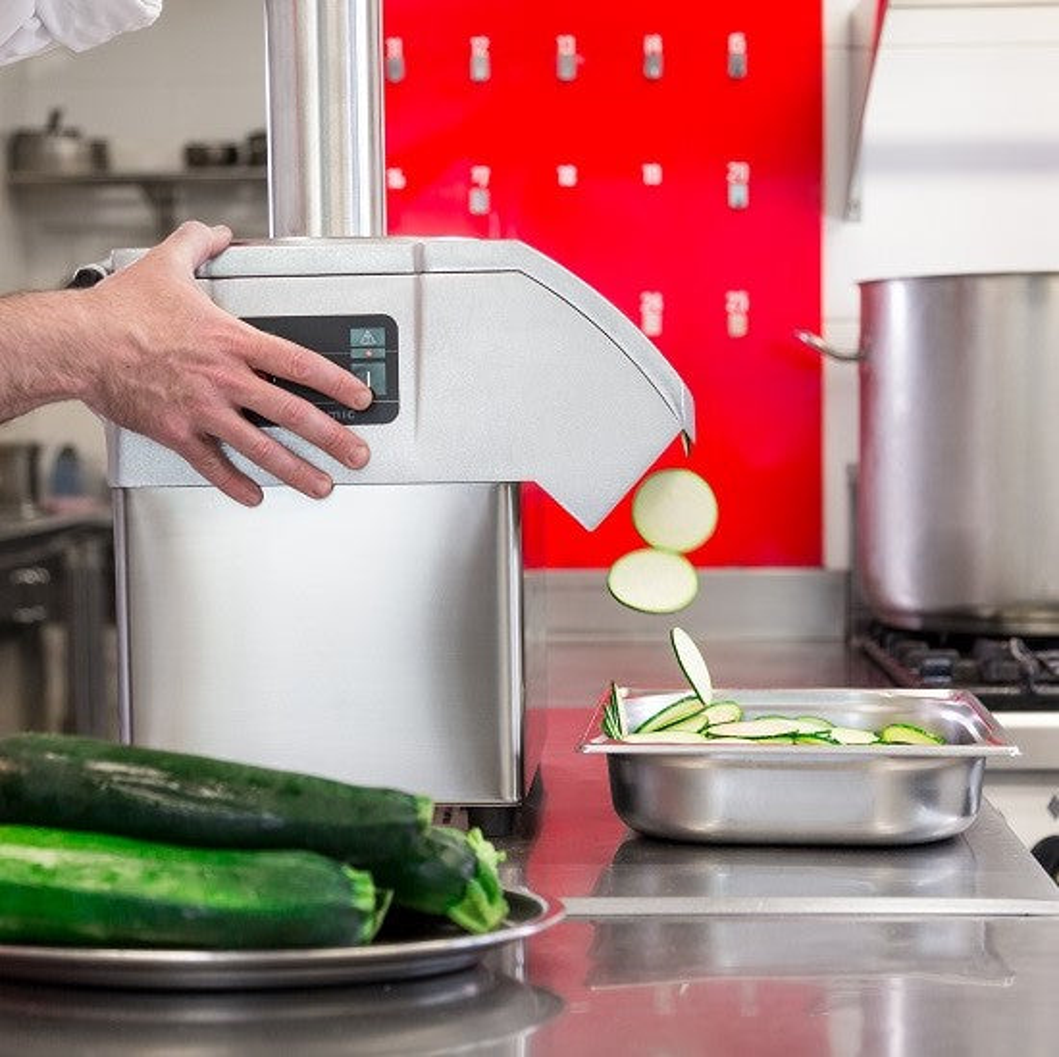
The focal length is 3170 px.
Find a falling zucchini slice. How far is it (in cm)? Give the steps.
Pixel: (653, 580)
Opposite edges: (607, 576), (697, 584)
Apparent size = sqrt((697 - 607)^2 + (584 - 576)^2) = 90 px
Physical size ≈ 6.9 cm
Depth = focal length * physical size / apparent size = 3170 * 6.9 / 90 = 243.0 cm
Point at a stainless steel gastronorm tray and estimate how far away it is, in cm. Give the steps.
Pixel: (809, 771)
Opposite edges: (613, 786), (1017, 751)
Apparent size = sqrt((1017 - 613)^2 + (786 - 751)^2) = 406 px
Physical size ≈ 28.4 cm
Depth = focal length * physical size / apparent size = 3170 * 28.4 / 406 = 221.7 cm
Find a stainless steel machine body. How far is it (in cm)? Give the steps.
Pixel: (393, 534)
Opposite edges: (226, 753), (555, 268)
Apparent size = sqrt((555 - 226)^2 + (753 - 268)^2) = 586 px
Physical size ≈ 42.8 cm
Depth = focal length * physical size / apparent size = 3170 * 42.8 / 586 = 231.5 cm
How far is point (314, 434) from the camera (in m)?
2.287
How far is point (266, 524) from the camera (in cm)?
232.5
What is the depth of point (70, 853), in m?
1.827
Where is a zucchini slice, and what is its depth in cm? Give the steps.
Pixel: (674, 511)
Opposite edges: (636, 493), (715, 528)
Apparent size = sqrt((715 - 636)^2 + (528 - 493)^2) = 86 px
Physical size ≈ 6.4 cm
Depth = focal length * physical size / apparent size = 3170 * 6.4 / 86 = 235.9 cm
